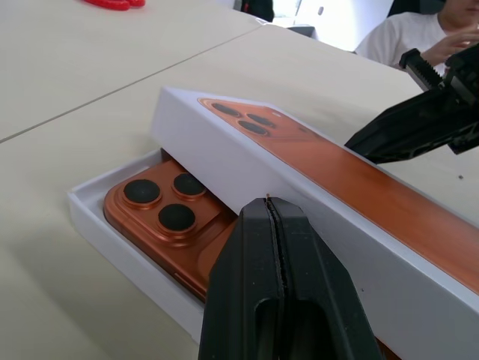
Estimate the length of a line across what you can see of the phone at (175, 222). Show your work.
Actual size ≈ 3.6 cm
Edges: (148, 255), (205, 187)
Size in pixels = √((205 − 148)² + (255 − 187)²) = 89 px
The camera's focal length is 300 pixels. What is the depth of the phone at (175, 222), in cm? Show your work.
Distance from the camera = focal length × actual size / size in pixels = 300 × 3.6 / 89 = 12.1 cm
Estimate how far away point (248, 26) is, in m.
0.61
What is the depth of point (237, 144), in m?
0.11
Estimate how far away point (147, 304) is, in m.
0.11
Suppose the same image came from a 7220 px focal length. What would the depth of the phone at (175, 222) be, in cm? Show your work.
Distance from the camera = focal length × actual size / size in pixels = 7220 × 3.6 / 89 = 292.0 cm
